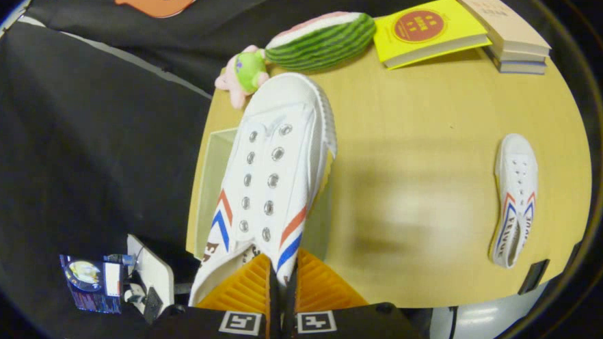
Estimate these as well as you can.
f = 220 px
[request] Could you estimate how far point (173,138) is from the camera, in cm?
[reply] 99.9
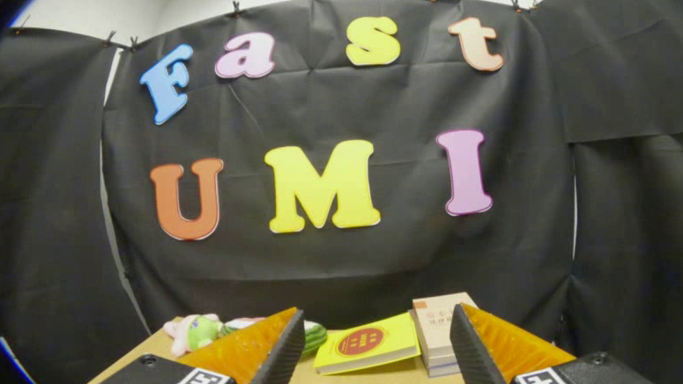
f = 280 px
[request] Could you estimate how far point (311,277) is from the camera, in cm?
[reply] 87.6
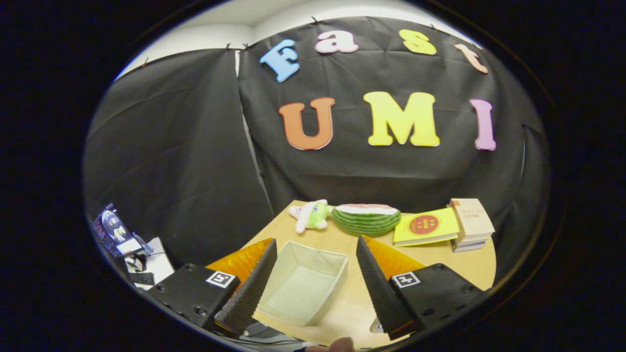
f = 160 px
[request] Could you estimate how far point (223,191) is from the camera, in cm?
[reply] 90.4
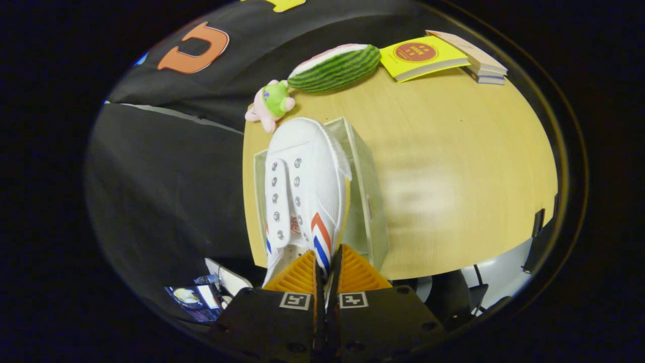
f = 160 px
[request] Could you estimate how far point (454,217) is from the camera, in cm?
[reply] 24.9
